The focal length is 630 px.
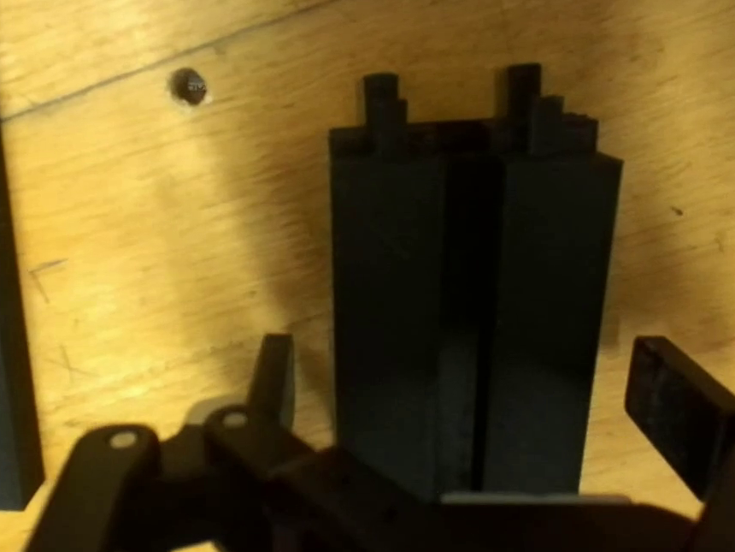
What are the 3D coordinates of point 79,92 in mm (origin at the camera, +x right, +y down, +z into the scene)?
(-74, -47, 157)

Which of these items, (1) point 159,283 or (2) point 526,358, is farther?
(1) point 159,283

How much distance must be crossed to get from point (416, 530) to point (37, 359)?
0.480 ft

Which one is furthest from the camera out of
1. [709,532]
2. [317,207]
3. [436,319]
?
[317,207]

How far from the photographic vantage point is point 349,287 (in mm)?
146

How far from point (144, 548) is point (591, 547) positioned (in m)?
0.073

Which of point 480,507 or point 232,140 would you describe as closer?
point 480,507

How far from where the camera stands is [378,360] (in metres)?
0.151

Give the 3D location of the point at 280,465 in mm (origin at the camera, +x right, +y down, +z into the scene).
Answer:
(-14, 30, 100)

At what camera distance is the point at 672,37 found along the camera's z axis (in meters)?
0.156

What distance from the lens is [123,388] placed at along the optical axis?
0.187 metres

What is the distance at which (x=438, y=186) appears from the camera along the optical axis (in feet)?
0.447

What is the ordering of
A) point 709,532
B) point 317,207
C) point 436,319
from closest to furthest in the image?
1. point 709,532
2. point 436,319
3. point 317,207

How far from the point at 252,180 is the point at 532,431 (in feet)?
0.317

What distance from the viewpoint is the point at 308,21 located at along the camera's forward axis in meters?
0.153

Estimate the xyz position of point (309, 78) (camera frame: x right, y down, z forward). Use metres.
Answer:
(-0.015, -0.050, 0.158)

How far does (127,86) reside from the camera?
15.7 centimetres

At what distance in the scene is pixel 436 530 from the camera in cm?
8.0

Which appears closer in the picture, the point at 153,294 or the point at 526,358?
the point at 526,358

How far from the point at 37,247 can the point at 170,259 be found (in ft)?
0.121

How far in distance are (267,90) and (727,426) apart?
12.7 cm

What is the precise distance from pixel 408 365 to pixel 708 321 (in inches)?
3.69

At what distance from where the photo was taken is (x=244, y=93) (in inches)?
6.24
